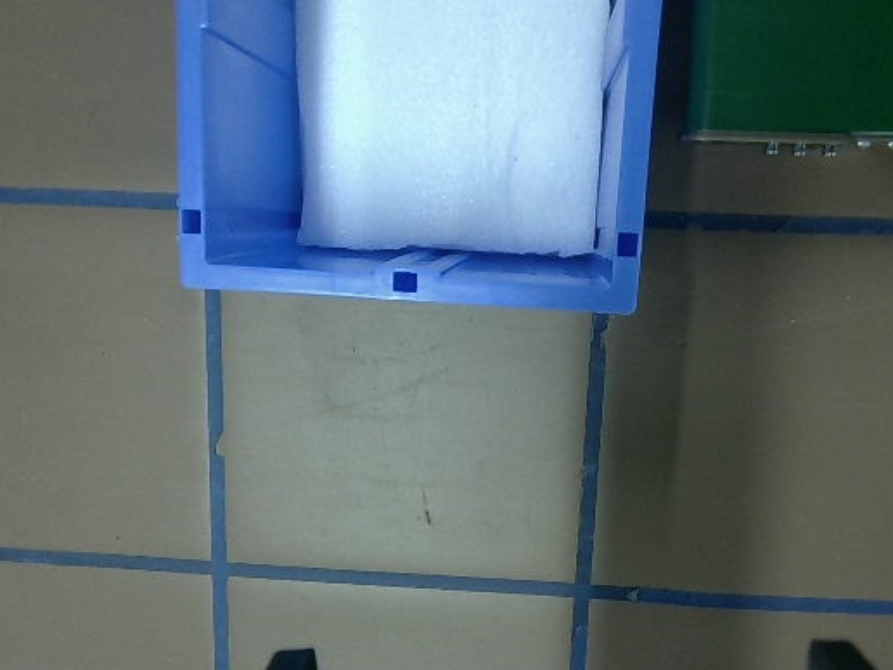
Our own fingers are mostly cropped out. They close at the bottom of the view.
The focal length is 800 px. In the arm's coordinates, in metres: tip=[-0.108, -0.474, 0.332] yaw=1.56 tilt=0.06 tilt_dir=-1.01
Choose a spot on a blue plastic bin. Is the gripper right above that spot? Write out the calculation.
Blue plastic bin: at (237, 80)
Going straight down, the gripper lands at: (547, 390)
Gap right in the picture ≈ -0.142 m
Gap up in the picture ≈ 0.165 m
Picture right, in the arm's axes = (cos(yaw), sin(yaw)) = (cos(1.56), sin(1.56)) = (0.011, 1.000)
Picture up, in the arm's axes = (-sin(yaw), cos(yaw)) = (-1.000, 0.011)
Move = gap right × picture right + gap up × picture up = -0.142 × (0.011, 1.000) + 0.165 × (-1.000, 0.011) = (-0.167, -0.140) m
New position = tip + move = (-0.108, -0.474) + (-0.167, -0.140) = (-0.275, -0.614) m
Distance to move = √((-0.167)² + (-0.140)²) = 0.218 m
Lined up (within 0.02 m)? 0.218 ≥ 0.02, so no
